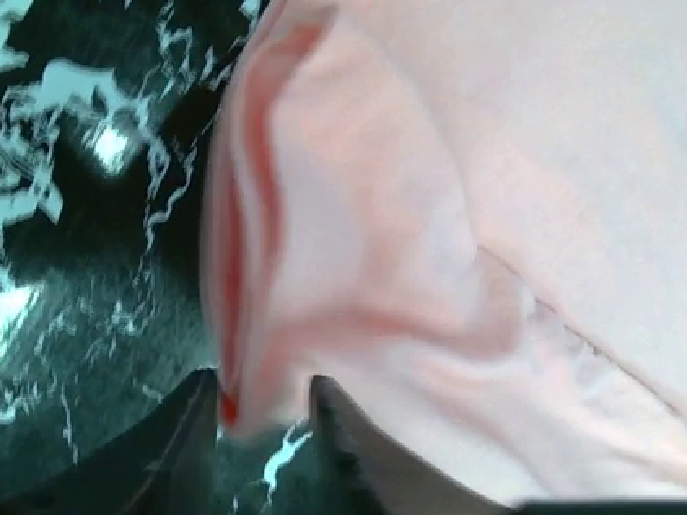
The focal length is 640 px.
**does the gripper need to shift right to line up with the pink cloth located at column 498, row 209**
yes

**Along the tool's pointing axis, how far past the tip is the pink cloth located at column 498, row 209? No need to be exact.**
11 cm

